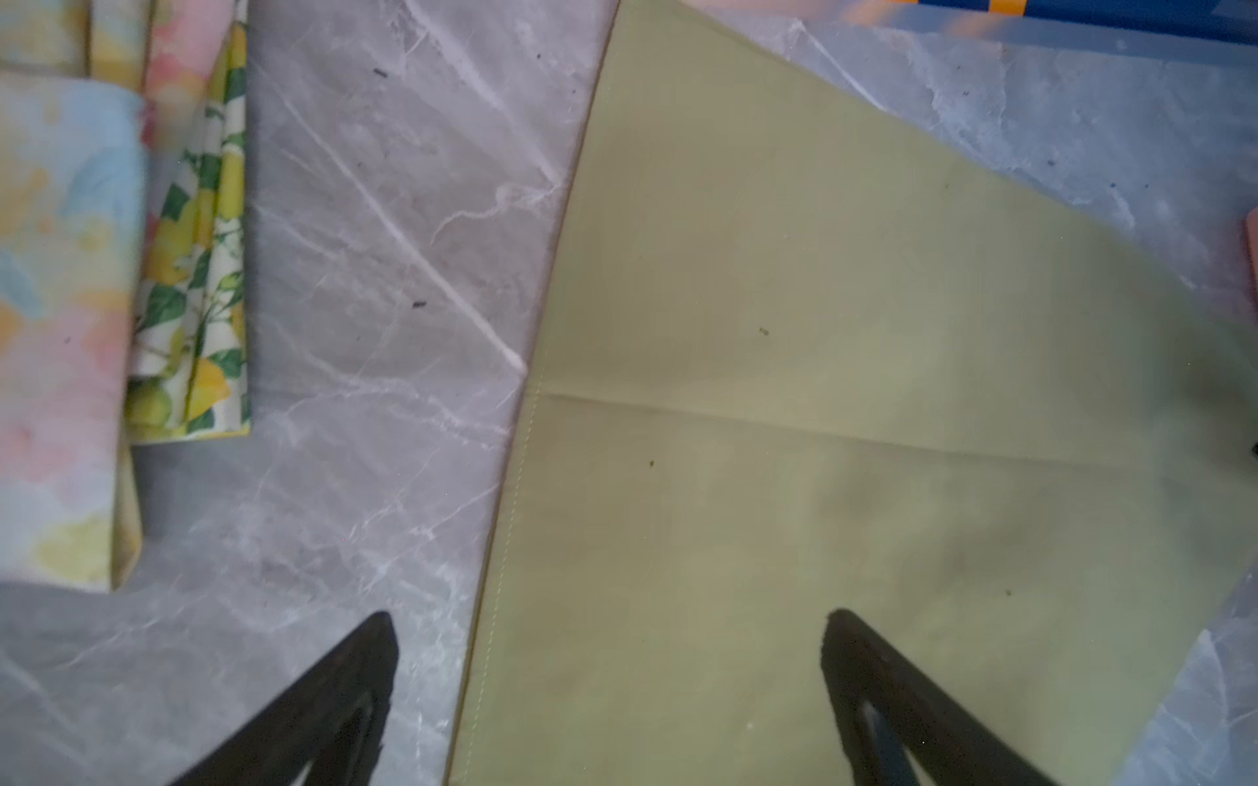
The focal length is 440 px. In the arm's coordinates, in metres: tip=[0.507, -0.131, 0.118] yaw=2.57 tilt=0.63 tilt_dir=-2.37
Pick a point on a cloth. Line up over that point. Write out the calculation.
Cloth: at (875, 391)
Going straight down, the gripper lands at: (571, 546)
Offset right in the image: about 0.156 m
Offset up in the image: about 0.067 m
Image right, in the arm's axes = (cos(yaw), sin(yaw)) = (cos(2.57), sin(2.57)) = (-0.841, 0.541)
Image up, in the arm's axes = (-sin(yaw), cos(yaw)) = (-0.541, -0.841)
Move = offset right * image right + offset up * image up = 0.156 * (-0.841, 0.541) + 0.067 * (-0.541, -0.841) = (-0.167, 0.028) m
Target = tip + move = (0.507, -0.131) + (-0.167, 0.028) = (0.340, -0.103) m
Distance to move = sqrt((-0.167)^2 + 0.028^2) = 0.169 m
Already lined up (within 0.02 m)? 0.169 >= 0.02, so no
